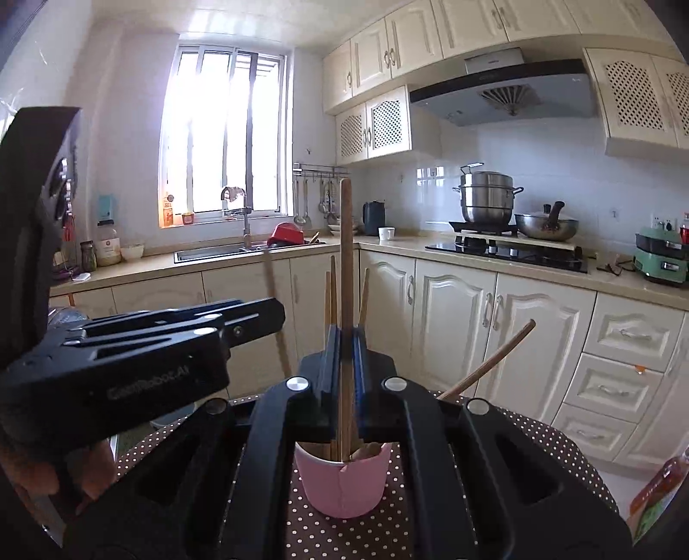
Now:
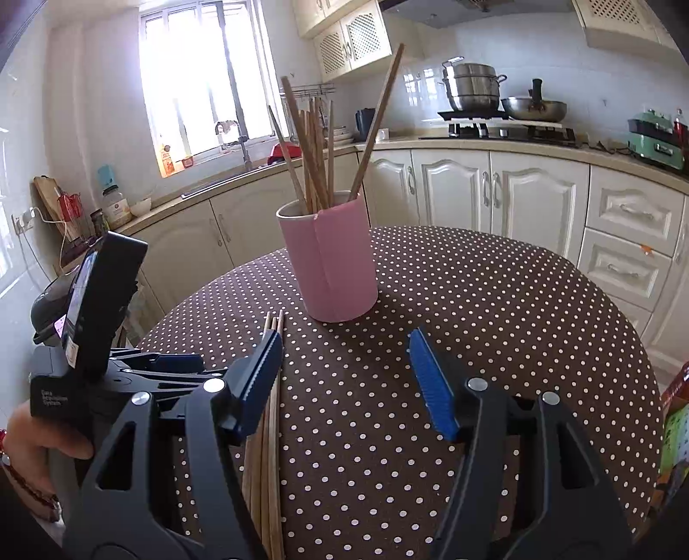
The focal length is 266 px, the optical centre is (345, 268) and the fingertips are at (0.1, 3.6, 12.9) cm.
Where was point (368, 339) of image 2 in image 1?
[372, 542]
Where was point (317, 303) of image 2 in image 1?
[323, 504]
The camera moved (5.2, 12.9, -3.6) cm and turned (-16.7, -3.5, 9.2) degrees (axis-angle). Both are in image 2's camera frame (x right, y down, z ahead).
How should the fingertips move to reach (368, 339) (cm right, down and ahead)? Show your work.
Same point in image 1: (372, 542)
Lens distortion: too large to triangulate
Estimated depth ≈ 24.6 cm
Right of the camera ≈ 2.2 cm
Down from the camera ≈ 6.8 cm
Offset = (right, down, depth) − fingertips = (2.2, 6.8, 24.6) − (0.1, 3.6, 12.9) = (2.1, 3.2, 11.7) cm
Between the fingers? no
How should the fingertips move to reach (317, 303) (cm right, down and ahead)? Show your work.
Same point in image 1: (323, 504)
Lens distortion: too large to triangulate
Estimated depth ≈ 27.1 cm
Right of the camera = (x − centre x) × depth ÷ focal length = (317 − 345) × 27.1 ÷ 266 = -2.9 cm
Down from the camera = (y − centre y) × depth ÷ focal length = (303 − 268) × 27.1 ÷ 266 = 3.6 cm
Offset = (right, down, depth) − fingertips = (-2.9, 3.6, 27.1) − (0.1, 3.6, 12.9) = (-3.0, 0.0, 14.2) cm
Between the fingers? no
